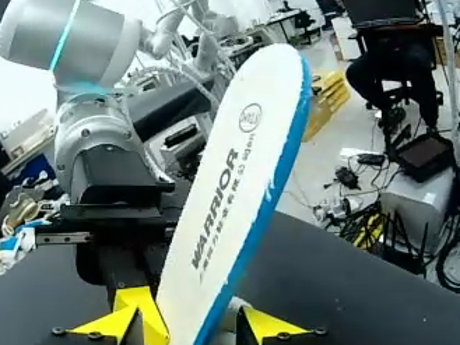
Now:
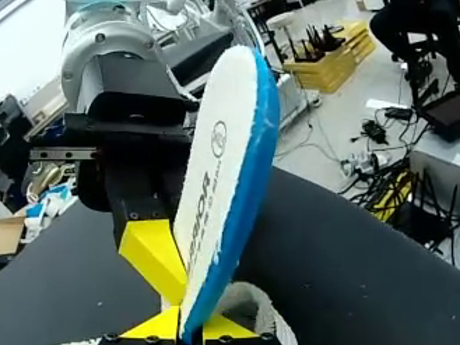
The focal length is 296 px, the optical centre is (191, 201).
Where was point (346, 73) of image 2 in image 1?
[320, 122]
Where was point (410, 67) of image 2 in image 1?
[383, 114]
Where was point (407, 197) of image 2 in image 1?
[379, 238]
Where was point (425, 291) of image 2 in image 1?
[397, 301]
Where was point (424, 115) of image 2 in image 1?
[396, 158]
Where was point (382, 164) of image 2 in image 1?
[354, 208]
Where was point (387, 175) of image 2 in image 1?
[359, 218]
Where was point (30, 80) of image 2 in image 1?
[11, 113]
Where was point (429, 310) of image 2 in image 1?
[402, 317]
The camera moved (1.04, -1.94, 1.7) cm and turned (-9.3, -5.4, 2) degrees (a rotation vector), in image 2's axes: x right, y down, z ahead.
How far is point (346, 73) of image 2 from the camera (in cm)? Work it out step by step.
In image 1: (320, 122)
Lens distortion: too large to triangulate
Depth by eye ~ 184.7 cm
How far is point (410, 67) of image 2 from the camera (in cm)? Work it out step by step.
In image 1: (383, 114)
Lens distortion: too large to triangulate
Depth by eye ~ 126.7 cm
